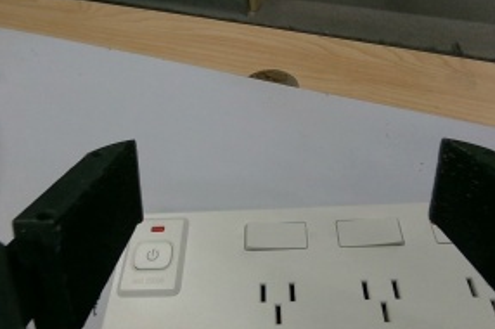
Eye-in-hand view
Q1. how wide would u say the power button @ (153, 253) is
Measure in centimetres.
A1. Approximately 1.8 centimetres.

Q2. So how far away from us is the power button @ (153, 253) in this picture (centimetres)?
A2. The depth is 17.9 centimetres.

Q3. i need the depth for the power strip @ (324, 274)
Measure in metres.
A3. 0.166 metres.

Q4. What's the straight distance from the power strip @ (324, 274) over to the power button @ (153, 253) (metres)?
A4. They're about 0.080 metres apart.

